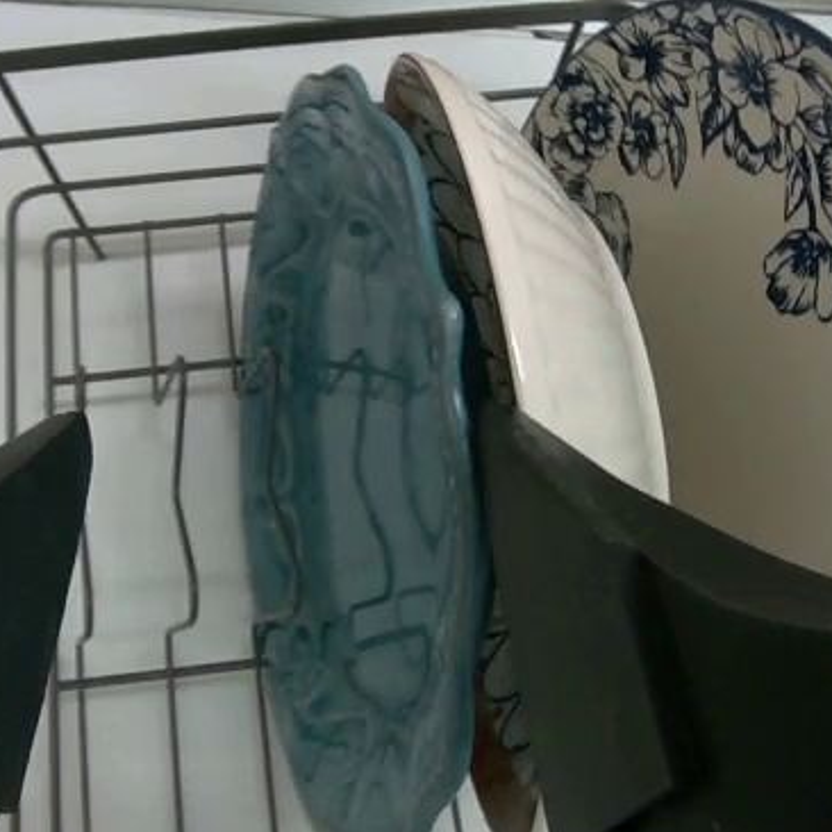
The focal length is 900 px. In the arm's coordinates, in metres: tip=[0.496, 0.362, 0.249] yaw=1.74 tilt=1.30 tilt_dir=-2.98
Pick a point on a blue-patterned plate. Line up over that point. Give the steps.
Blue-patterned plate: pixel (783, 219)
Where the gripper would land: (310, 594)
Gap right in the picture ~ 0.113 m
Gap up in the picture ~ 0.059 m
Picture right, in the arm's axes = (cos(yaw), sin(yaw)) = (cos(1.74), sin(1.74)) = (-0.168, 0.986)
Picture up, in the arm's axes = (-sin(yaw), cos(yaw)) = (-0.986, -0.168)
Move = gap right * picture right + gap up * picture up = 0.113 * (-0.168, 0.986) + 0.059 * (-0.986, -0.168) = (-0.077, 0.102) m
Target = tip + move = (0.496, 0.362) + (-0.077, 0.102) = (0.419, 0.464) m
Length of the move = sqrt((-0.077)**2 + 0.102**2) = 0.128 m
Lined up already (within 0.02 m)? 0.128 >= 0.02, so no
